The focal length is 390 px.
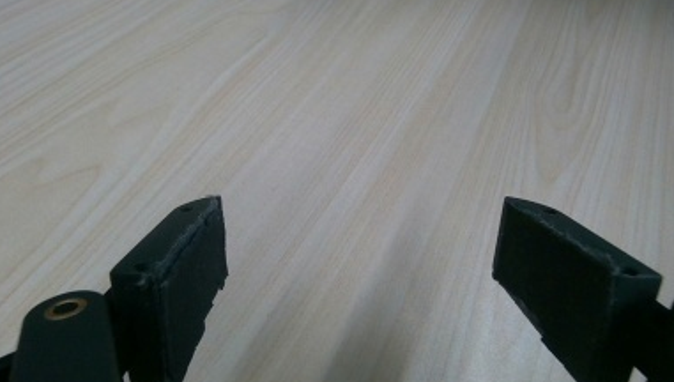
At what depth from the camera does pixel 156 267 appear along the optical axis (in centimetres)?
6.6

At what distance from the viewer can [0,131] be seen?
158 mm

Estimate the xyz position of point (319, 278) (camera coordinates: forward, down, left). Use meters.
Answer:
(0.139, 0.032, 0.007)

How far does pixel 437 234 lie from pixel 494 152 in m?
0.056

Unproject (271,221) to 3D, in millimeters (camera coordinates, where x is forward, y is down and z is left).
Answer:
(150, 12, 26)

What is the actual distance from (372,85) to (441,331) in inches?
4.86

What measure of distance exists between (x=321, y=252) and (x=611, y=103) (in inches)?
7.23

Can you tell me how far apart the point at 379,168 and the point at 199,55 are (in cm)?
11.2

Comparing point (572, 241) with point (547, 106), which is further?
point (547, 106)

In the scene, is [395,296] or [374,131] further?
[374,131]

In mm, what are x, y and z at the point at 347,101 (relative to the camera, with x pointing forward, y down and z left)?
(191, -44, -5)

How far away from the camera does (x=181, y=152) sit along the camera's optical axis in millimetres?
163

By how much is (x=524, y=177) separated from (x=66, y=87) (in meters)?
0.216

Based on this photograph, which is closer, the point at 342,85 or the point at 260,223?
the point at 260,223

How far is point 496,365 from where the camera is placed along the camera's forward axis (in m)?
0.130

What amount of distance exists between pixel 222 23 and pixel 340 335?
17.8cm

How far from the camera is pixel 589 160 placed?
18.7cm

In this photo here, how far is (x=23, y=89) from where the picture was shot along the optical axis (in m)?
0.172

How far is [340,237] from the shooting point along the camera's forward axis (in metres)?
0.149

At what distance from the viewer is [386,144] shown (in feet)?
0.586

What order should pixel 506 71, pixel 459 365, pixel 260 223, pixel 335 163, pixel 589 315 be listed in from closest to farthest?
pixel 589 315, pixel 459 365, pixel 260 223, pixel 335 163, pixel 506 71

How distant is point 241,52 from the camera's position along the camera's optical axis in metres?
0.202

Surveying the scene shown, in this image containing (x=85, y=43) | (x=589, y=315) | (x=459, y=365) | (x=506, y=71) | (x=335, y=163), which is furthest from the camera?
(x=506, y=71)
